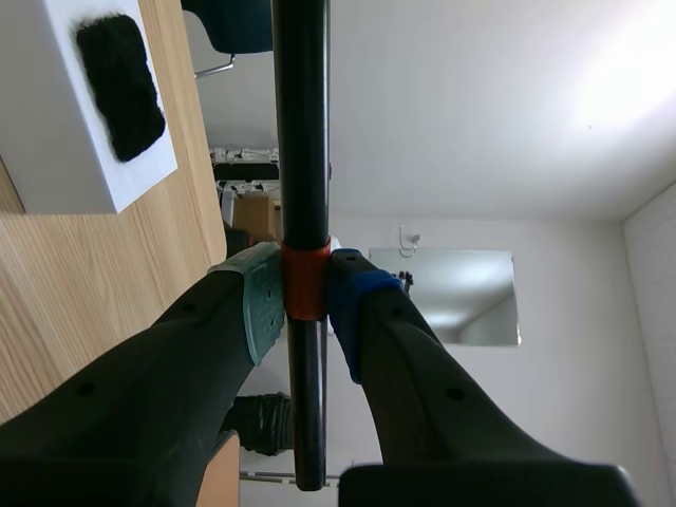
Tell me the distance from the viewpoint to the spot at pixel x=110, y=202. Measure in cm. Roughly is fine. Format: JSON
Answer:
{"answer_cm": 31}
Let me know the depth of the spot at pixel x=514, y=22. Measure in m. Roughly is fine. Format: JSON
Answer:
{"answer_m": 1.37}
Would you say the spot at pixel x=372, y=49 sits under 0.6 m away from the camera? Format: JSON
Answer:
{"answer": false}
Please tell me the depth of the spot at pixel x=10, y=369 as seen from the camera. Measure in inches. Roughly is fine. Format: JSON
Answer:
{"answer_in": 12}
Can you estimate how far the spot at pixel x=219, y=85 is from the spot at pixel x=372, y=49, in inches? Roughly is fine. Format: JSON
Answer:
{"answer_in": 25}
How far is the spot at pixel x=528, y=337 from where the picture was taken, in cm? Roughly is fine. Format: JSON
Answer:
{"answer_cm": 257}
